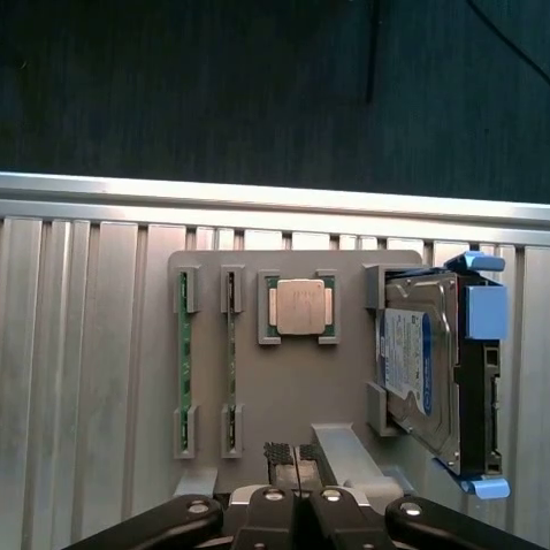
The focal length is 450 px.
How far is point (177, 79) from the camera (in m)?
1.231
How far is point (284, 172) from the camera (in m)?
1.229
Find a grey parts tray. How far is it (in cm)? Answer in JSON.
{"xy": [297, 382], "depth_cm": 36.7}
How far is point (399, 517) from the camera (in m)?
0.097
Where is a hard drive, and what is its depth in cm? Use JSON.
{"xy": [437, 365], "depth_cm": 24.4}
